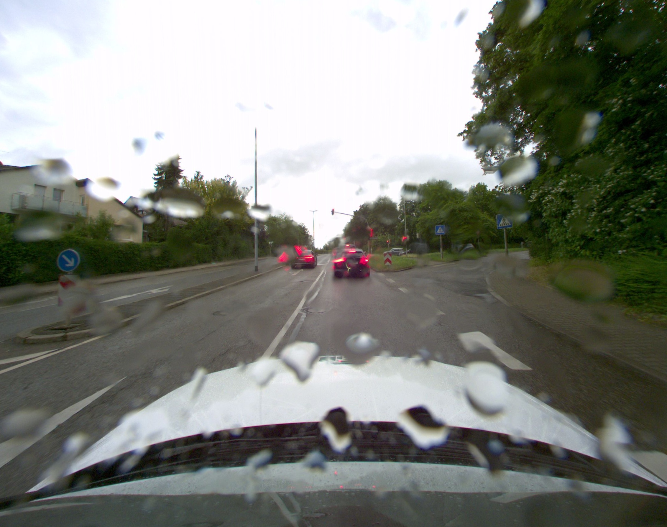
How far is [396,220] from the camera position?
2493 inches

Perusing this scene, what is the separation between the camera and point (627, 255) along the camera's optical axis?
624cm

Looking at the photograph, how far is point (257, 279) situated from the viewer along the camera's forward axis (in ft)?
48.8

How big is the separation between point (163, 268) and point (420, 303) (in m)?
22.7

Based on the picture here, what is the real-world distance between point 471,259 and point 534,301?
20239 millimetres

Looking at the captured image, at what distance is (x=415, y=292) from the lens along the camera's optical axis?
9.77 m

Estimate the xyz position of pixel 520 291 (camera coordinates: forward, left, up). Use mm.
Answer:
(8950, -5878, -858)

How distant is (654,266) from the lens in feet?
16.8

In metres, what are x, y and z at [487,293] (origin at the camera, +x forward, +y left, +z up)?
(9.50, -5.12, -0.98)

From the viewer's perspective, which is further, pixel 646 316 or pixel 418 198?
pixel 418 198

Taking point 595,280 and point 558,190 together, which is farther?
point 558,190

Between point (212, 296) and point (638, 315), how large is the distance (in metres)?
10.9

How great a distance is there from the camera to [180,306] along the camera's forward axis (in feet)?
26.6

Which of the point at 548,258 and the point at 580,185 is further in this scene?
the point at 548,258

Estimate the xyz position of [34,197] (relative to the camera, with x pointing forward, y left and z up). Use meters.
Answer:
(24.65, 25.55, 5.61)

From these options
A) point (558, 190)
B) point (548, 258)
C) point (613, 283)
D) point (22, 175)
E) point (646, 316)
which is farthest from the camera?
point (22, 175)

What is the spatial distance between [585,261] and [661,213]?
9.33ft

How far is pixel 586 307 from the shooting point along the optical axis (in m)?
6.36

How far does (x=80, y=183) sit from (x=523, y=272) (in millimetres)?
36361

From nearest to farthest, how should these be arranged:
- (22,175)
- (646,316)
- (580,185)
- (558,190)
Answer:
(646,316) → (558,190) → (580,185) → (22,175)

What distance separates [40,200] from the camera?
23.9 m

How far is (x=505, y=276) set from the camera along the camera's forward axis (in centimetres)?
1273

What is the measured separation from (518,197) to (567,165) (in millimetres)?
2600
